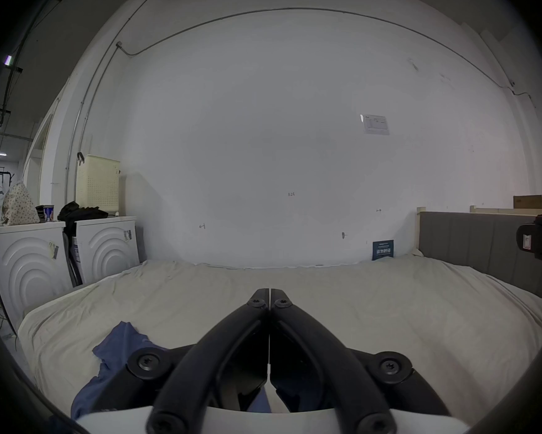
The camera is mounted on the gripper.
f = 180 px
farther from camera: pixel (423,228) or pixel (259,91)? Answer in a sentence.
Between pixel (423,228) and pixel (259,91), the object deeper in the scene is pixel (259,91).
What's the z-distance of pixel (282,224) from the camera? Answer in a sentence.
The depth of pixel (282,224) is 115.5 cm.
Does pixel (217,124) lie beyond 60 cm of the camera? (Y/N)
Y
How long would a straight line from pixel (282,224) to pixel (423,228) be? Answer in a sentence.
Measured point to point, pixel (282,224) and pixel (423,228) are 99.4 cm apart.
